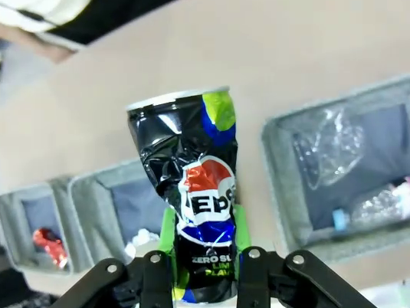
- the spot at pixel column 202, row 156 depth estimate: 11 cm.
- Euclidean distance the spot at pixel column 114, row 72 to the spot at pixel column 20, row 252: 58 cm.
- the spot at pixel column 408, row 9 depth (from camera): 34 cm.
